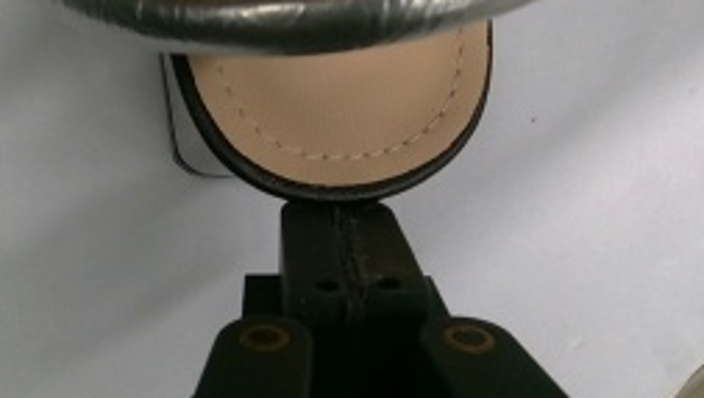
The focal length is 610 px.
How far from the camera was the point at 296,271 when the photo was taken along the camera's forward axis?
0.085 meters

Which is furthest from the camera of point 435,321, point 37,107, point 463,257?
point 463,257

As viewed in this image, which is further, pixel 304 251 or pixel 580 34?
pixel 580 34

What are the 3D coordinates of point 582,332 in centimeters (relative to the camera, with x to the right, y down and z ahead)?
(6.3, 3.7, 17.3)

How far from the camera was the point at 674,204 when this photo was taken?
0.181 m

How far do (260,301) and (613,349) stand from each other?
0.127m

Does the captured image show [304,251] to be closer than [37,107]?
Yes

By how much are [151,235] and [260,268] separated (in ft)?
0.089

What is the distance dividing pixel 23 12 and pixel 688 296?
19.1 cm

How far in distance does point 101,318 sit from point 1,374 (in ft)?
0.084

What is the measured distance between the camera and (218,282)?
5.63 inches

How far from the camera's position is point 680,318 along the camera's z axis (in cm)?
18.3

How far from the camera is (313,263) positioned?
87 millimetres

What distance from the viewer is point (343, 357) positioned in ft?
0.266

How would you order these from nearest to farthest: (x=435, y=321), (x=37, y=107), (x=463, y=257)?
(x=435, y=321) → (x=37, y=107) → (x=463, y=257)

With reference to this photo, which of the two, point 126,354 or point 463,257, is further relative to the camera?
point 463,257

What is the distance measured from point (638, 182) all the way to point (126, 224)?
138 mm

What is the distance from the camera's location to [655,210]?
0.179 metres

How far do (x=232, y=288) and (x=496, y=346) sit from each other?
0.083 metres

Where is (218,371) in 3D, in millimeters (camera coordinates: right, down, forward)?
(-15, 19, 65)

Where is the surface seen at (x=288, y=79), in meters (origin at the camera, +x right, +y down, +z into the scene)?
(-0.010, -0.018, 0.093)

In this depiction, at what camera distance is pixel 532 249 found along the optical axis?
167mm

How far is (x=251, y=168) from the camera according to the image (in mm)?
93
